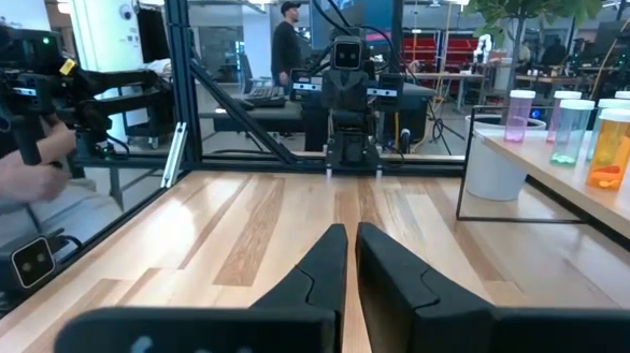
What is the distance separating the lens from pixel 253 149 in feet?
2.81

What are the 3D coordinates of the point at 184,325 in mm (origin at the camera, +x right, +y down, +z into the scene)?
(-13, 15, 34)

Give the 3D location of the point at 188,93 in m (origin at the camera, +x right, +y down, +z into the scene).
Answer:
(-0.264, -0.173, 0.727)

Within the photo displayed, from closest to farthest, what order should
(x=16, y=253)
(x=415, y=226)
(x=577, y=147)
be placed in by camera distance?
(x=577, y=147) < (x=16, y=253) < (x=415, y=226)

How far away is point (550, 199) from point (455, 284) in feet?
2.19

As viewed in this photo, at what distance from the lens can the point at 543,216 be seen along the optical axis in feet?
1.80

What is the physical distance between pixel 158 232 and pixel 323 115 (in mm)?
761

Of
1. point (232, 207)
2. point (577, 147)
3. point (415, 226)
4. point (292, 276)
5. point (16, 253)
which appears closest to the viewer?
point (292, 276)

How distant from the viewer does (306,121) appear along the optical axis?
1.17m

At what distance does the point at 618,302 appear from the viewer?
0.36 metres

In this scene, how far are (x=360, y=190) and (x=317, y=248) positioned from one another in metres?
0.56

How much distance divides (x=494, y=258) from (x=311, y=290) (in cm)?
44.6

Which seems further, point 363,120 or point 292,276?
point 363,120

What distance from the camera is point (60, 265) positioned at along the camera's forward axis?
0.41m

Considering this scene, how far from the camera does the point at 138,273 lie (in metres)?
0.40

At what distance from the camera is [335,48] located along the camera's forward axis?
56.9 cm

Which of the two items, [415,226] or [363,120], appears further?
[363,120]

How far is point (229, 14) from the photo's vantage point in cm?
321.3

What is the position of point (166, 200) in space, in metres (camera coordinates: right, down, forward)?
(-0.254, 0.040, 0.592)

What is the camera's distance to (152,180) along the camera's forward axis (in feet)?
2.22

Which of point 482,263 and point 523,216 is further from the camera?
point 523,216

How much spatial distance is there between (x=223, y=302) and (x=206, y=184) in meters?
0.34

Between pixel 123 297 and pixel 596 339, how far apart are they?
0.41 m
